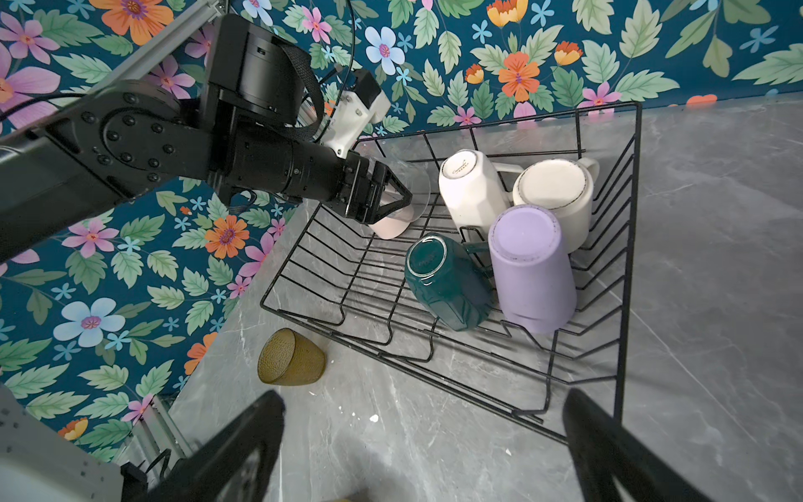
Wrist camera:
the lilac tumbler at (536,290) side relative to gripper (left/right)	Right.
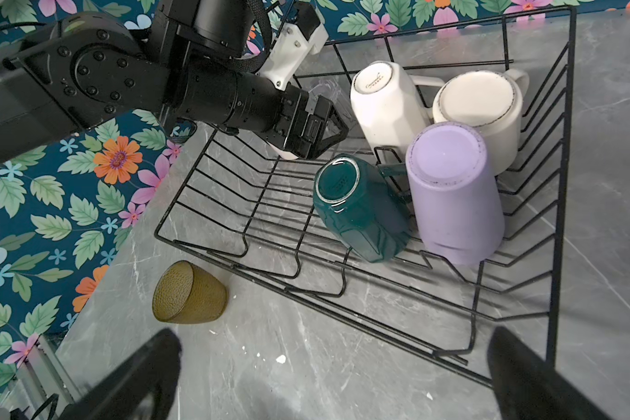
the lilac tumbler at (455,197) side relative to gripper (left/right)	Right.
